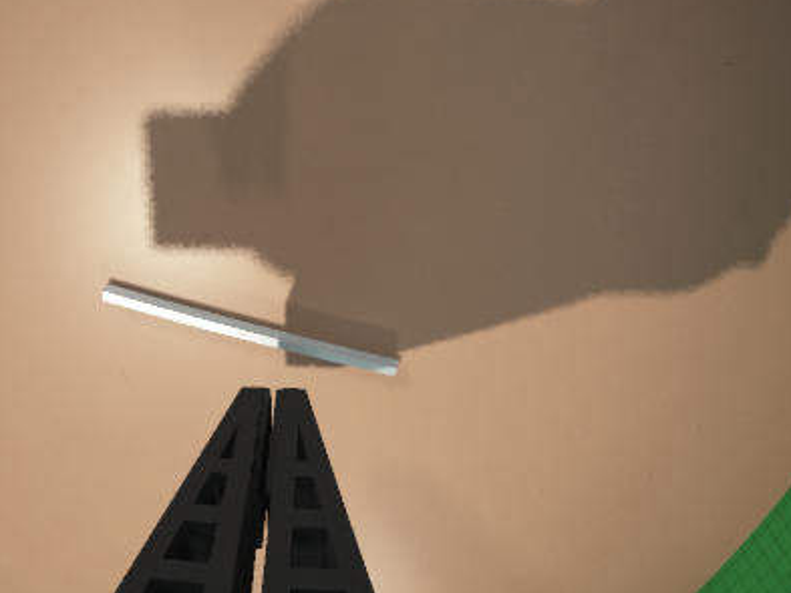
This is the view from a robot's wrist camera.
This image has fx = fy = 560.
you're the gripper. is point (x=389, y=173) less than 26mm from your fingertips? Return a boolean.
false
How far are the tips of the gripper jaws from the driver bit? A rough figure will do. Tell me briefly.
Close to 23mm.
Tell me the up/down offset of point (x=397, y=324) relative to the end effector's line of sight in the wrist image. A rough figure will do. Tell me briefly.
You need 10mm up.
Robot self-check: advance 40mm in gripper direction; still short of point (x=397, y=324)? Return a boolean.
false
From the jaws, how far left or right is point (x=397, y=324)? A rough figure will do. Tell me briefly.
It's 28mm right.
